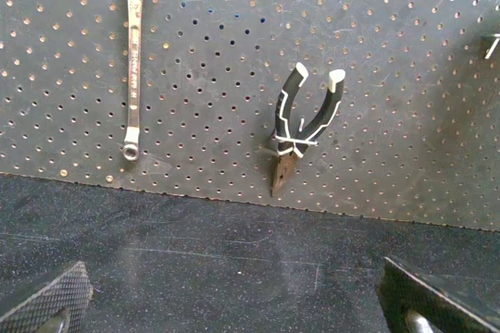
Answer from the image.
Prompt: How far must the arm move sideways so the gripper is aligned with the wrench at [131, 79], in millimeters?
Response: 111 mm left

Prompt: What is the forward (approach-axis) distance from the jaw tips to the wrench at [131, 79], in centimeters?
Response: 23.4 cm

